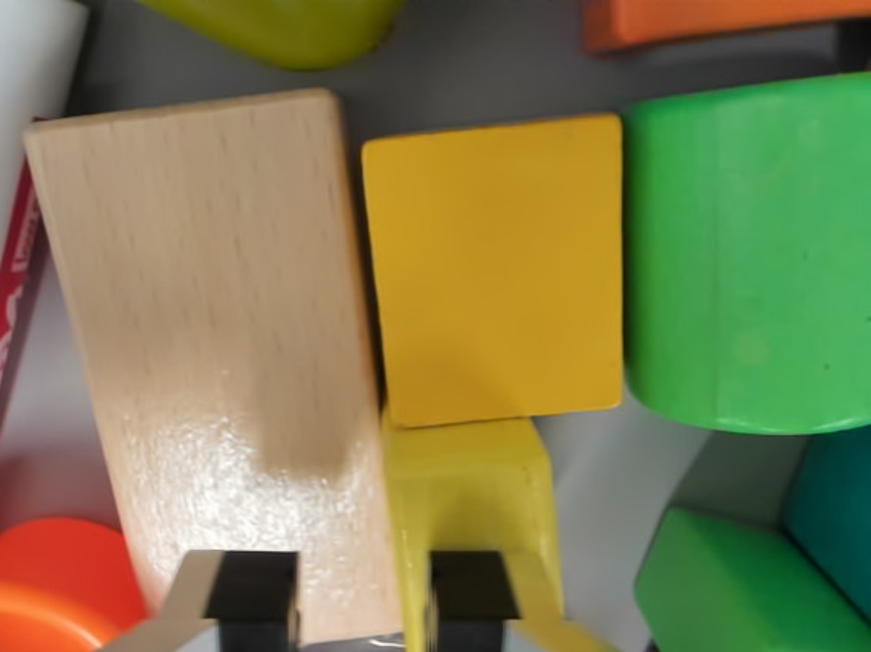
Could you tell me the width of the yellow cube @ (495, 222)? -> I'd say 33 millimetres.
